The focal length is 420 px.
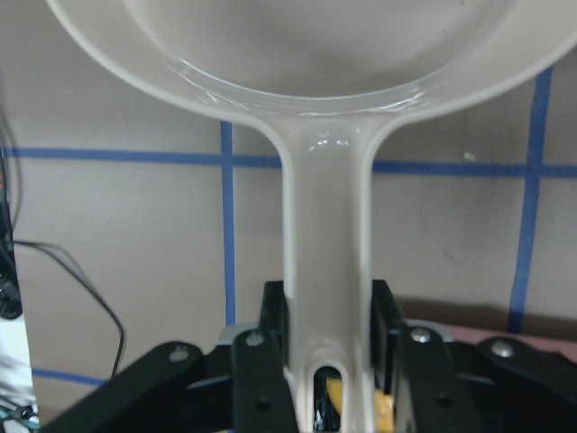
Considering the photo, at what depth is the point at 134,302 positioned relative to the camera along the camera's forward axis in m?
0.42

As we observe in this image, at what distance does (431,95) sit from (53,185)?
378 millimetres

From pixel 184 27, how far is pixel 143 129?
19.9 centimetres

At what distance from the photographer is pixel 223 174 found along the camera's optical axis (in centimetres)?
36.7

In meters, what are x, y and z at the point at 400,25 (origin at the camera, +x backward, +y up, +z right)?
(-0.212, 0.095, 0.053)

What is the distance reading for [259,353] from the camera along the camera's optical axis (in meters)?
0.10

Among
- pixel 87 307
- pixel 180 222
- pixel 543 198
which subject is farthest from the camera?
pixel 87 307

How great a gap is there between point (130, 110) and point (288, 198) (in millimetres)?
283

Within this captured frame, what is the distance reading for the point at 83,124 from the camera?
1.277ft

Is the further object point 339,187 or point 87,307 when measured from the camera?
point 87,307

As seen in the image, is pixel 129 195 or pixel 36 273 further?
pixel 36 273

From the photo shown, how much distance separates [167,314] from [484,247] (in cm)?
29.3

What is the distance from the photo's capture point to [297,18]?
22.0 cm

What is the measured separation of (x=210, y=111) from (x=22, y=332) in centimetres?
44.2

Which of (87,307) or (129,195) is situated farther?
(87,307)

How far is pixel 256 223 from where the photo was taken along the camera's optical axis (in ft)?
1.21

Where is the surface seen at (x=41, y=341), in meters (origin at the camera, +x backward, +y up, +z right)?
(-0.455, -0.137, -0.275)

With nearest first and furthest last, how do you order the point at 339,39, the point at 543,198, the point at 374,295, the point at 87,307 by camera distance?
the point at 374,295, the point at 339,39, the point at 543,198, the point at 87,307

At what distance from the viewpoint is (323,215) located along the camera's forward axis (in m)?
0.15

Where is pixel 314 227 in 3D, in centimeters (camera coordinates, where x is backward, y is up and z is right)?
(-14.7, -0.5, 0.6)

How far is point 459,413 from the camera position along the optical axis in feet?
0.27

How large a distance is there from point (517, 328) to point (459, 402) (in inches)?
11.71

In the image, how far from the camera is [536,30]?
165 mm
